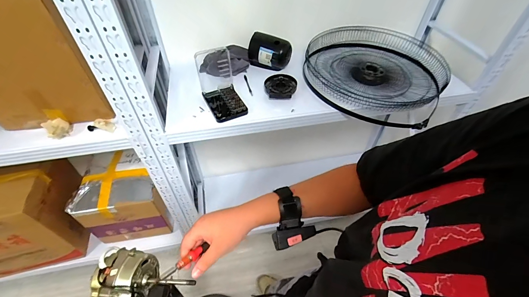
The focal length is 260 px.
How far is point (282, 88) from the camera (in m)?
0.90
